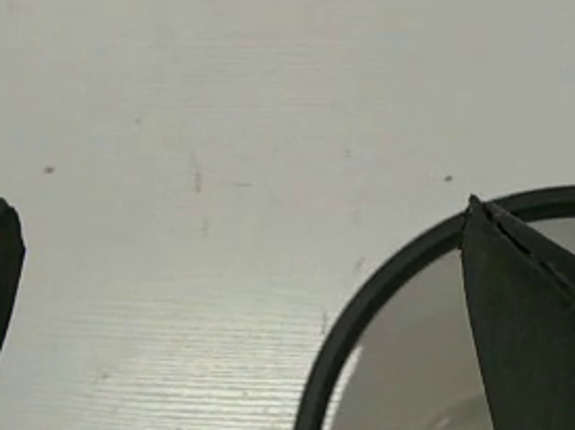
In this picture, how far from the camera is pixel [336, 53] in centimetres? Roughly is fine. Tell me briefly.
It's about 60 cm away.

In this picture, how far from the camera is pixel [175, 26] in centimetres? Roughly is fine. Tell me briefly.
It's about 63 cm away.

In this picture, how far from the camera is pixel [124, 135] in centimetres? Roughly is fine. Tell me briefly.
It's about 60 cm away.

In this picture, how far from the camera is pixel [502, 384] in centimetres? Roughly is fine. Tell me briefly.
It's about 13 cm away.

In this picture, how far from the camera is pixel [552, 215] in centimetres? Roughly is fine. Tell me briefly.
It's about 29 cm away.

